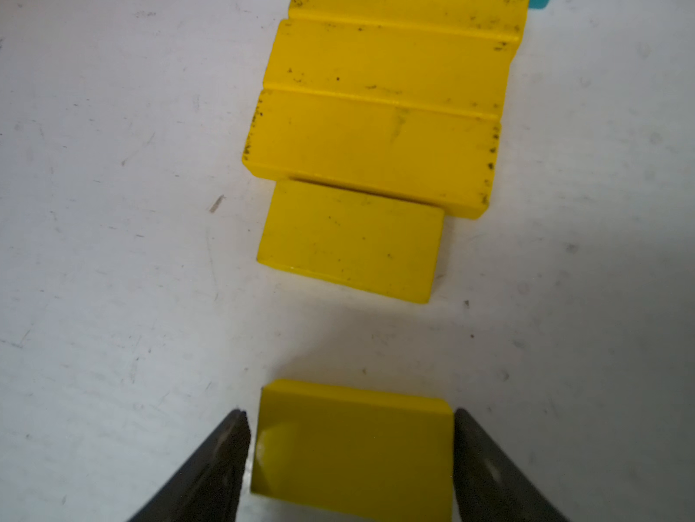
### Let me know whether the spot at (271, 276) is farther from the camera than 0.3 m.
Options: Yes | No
No

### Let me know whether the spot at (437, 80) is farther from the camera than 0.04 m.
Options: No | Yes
Yes

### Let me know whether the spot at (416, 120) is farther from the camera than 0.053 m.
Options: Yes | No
Yes

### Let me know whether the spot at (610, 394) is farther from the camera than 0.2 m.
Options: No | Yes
No

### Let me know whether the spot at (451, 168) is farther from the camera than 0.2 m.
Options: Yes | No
No

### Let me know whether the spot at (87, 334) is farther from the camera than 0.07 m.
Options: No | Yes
Yes

